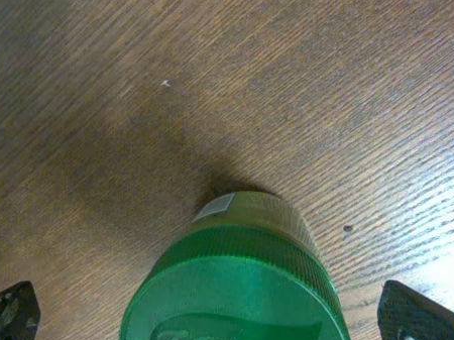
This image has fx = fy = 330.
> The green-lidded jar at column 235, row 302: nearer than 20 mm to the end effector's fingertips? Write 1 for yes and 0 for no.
1
